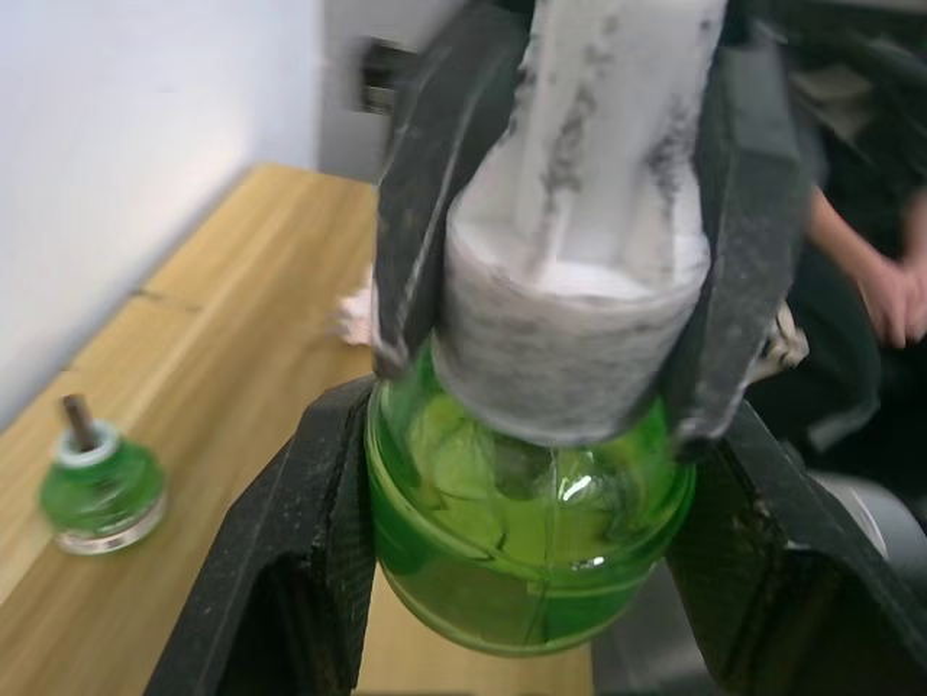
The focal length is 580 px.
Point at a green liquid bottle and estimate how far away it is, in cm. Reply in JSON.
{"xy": [530, 545], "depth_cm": 6.3}
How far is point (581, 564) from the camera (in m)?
0.065
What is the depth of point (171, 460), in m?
0.272
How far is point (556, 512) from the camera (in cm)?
6.2
